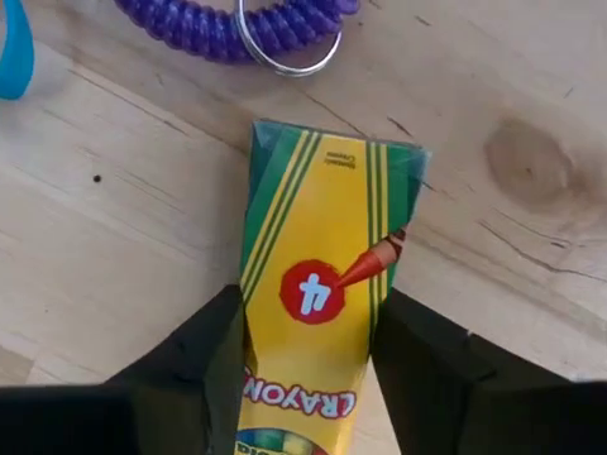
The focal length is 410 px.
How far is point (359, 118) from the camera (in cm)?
9.2
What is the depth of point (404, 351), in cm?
7.9
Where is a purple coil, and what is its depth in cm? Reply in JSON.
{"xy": [288, 25], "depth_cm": 8.1}
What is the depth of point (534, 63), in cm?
8.8
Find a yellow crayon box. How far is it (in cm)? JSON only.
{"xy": [334, 187], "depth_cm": 8.3}
